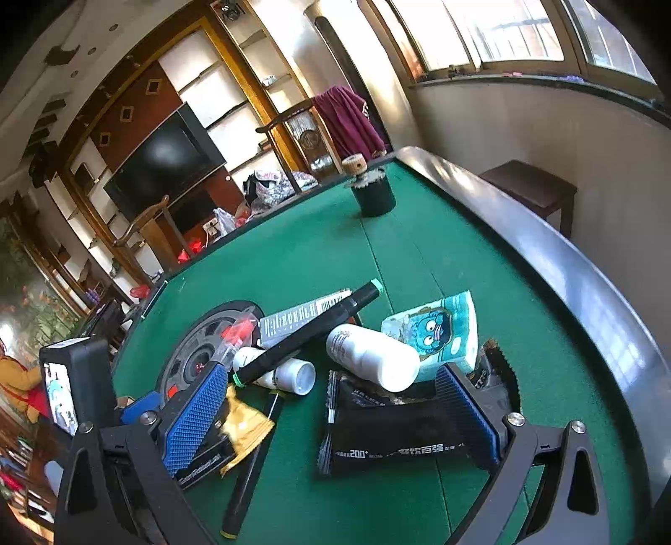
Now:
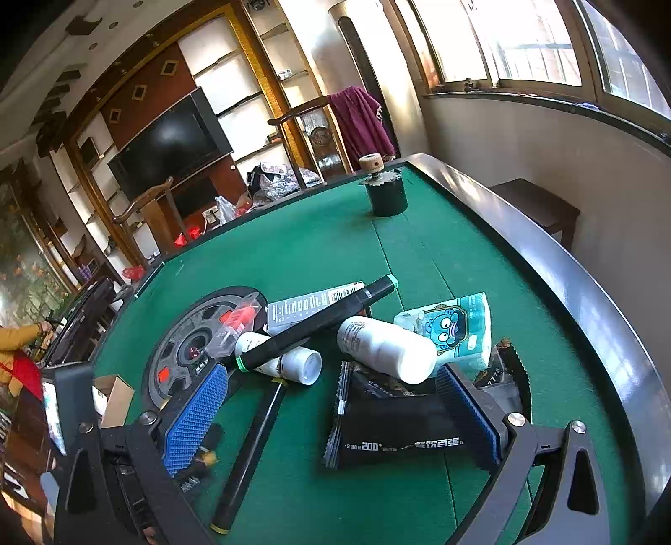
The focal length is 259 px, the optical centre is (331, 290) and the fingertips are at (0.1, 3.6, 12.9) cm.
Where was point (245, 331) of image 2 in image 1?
[243, 346]
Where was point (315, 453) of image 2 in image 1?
[311, 461]
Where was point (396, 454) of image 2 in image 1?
[382, 461]
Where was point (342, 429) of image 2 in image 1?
[333, 438]
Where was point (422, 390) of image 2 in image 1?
[412, 395]
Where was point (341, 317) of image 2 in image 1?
[328, 327]
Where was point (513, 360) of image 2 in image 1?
[501, 361]
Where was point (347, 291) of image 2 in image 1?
[334, 300]
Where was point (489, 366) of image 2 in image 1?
[475, 368]
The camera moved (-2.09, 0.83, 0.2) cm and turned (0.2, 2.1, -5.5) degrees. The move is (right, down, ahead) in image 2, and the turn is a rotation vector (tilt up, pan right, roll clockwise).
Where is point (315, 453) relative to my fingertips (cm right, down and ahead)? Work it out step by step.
In image 1: (311, 461)
Lens distortion: too large to triangulate
Depth ≈ 16.2 cm
Right of the camera ≈ -1.2 cm
Down from the camera ≈ 11.9 cm
Offset = (right, down, depth) − fingertips = (-1.2, 11.9, 16.2) − (0.1, 3.6, 12.9) = (-1.3, 8.3, 3.3) cm
If I closed now, would that point be between the fingertips? no
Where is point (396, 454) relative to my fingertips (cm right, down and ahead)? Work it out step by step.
In image 1: (382, 461)
Lens distortion: too large to triangulate
Depth ≈ 12.1 cm
Right of the camera ≈ 3.7 cm
Down from the camera ≈ 9.2 cm
Offset = (right, down, depth) − fingertips = (3.7, 9.2, 12.1) − (0.1, 3.6, 12.9) = (3.6, 5.6, -0.8) cm
If I closed now, would that point be between the fingertips? no
